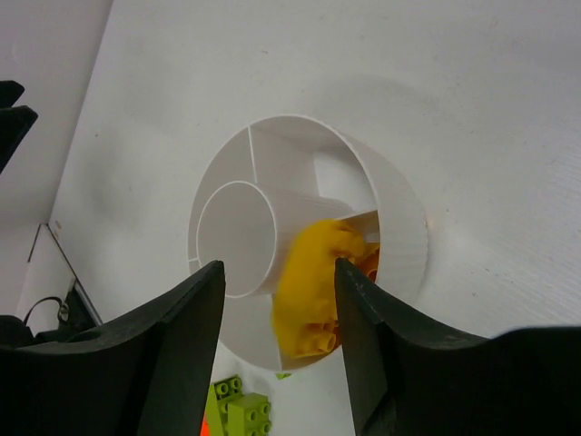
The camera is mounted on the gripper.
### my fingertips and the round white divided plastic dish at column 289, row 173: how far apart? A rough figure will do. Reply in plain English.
It's 107 millimeters.

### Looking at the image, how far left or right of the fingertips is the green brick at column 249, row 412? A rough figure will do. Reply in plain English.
About 31 millimeters left.

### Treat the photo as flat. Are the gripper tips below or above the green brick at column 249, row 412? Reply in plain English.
The gripper tips appear above the green brick at column 249, row 412 in the photo.

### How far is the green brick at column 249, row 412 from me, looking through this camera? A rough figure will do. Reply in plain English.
300 millimeters from the camera.

